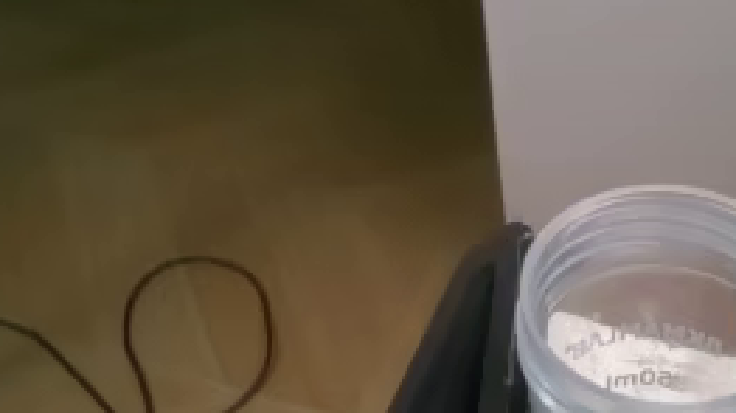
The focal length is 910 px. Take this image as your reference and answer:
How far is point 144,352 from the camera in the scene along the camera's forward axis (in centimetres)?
143.2

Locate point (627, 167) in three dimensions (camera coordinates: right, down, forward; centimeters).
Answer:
(34.3, -5.3, 117.2)

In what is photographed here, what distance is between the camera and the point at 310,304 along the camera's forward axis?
4.695 feet

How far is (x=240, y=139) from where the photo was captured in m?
1.728

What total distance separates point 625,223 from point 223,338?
135.1cm

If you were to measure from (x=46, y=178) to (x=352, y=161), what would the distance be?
542mm

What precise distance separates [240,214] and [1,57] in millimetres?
731

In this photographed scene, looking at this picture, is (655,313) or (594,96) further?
(594,96)

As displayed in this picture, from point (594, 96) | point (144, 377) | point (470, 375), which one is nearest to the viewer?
point (470, 375)

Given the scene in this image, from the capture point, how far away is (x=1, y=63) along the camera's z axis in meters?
2.006

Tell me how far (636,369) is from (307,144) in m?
1.588

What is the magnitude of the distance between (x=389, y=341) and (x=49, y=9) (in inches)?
46.37

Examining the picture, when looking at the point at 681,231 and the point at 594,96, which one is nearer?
the point at 681,231

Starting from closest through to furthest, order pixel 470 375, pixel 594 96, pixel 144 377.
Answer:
pixel 470 375
pixel 594 96
pixel 144 377

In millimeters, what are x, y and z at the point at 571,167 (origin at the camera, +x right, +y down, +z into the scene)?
(269, -52, 1179)

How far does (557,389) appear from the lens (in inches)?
3.51

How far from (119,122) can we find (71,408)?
622 mm

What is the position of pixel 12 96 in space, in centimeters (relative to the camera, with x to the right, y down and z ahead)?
(-65.9, -20.0, 192.7)

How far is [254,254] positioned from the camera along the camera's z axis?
1.529 metres

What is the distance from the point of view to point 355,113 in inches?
67.58

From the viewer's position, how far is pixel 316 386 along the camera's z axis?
1.323m

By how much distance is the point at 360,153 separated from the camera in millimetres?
1643
